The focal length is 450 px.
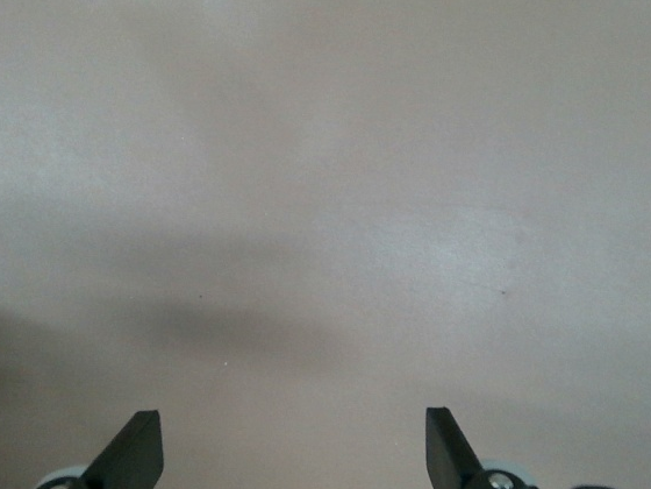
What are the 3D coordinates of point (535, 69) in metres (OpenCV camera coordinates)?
(0.172, -0.143, 0.368)

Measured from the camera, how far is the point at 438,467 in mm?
131

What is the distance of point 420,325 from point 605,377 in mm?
162

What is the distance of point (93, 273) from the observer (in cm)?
35.8

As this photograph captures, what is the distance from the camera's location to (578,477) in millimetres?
370

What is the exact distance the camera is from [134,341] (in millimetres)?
360

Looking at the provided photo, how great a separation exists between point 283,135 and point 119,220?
148mm

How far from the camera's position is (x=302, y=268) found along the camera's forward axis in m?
0.364

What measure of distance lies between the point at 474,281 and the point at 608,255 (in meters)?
0.114

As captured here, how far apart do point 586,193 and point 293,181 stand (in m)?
0.241

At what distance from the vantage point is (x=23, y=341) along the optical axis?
356 mm

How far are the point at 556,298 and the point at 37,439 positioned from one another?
0.438 meters

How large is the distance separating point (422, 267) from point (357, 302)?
60 millimetres

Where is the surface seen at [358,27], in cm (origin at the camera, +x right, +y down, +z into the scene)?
(2.7, -17.5, 36.4)

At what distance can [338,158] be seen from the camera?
0.364m

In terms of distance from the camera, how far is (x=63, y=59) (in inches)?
14.04

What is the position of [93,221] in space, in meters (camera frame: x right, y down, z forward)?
(-0.186, -0.018, 0.358)

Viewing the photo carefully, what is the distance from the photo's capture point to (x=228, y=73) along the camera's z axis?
1.186 feet
